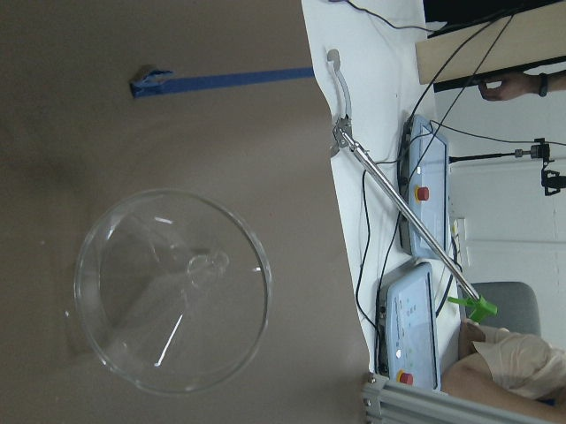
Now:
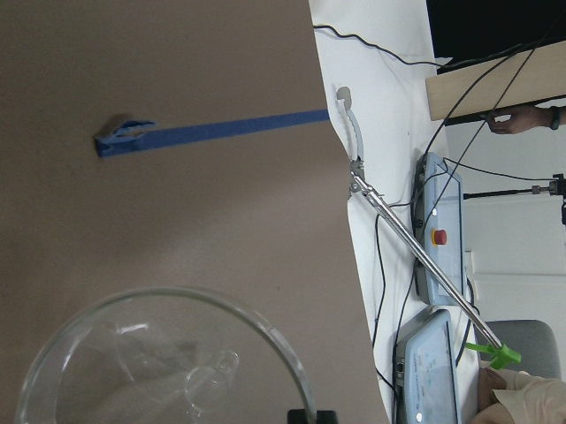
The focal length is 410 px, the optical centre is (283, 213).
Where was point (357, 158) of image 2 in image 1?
[345, 116]
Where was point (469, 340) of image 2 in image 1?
[451, 294]
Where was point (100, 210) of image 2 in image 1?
[134, 138]
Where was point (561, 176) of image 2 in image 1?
[542, 140]
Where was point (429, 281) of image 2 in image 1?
[412, 234]
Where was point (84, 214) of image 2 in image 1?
[123, 139]
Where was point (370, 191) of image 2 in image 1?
[357, 147]
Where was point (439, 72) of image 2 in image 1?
[429, 37]
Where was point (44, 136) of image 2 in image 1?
[94, 79]
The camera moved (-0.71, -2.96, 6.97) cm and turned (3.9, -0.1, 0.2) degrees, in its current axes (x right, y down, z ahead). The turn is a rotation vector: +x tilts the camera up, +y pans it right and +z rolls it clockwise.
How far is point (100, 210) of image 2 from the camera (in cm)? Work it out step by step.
Match in image 1: (134, 138)
Lens distortion: small
Without the rotation = (134, 138) rotated by (-3.9, 0.1, -0.2) degrees = (136, 167)
Disparity in y = 167 - 210 = -43 px
Pixels from centre = 167 - 213 = -46 px
Depth = (focal length × move down - pixels from centre × move ahead) / disparity = (410 × (-2.96) - (-46) × 6.97) / (-43) = (-1213.6 - (-320.62)) / (-43) = -892.98 / (-43) = 20.8 cm
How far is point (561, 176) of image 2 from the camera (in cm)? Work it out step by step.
Match in image 1: (542, 140)
Lens distortion: small
Without the rotation = (542, 140) rotated by (-3.9, 0.1, -0.2) degrees = (540, 168)
Disparity in x = 540 - 561 = -21 px
Pixels from centre = 540 - 283 = 257 px
Depth = (focal length × move right - pixels from centre × move ahead) / disparity = (410 × (-0.71) - 257 × 6.97) / (-21) = (-291.1 - 1791.29) / (-21) = -2082.39 / (-21) = 99.2 cm
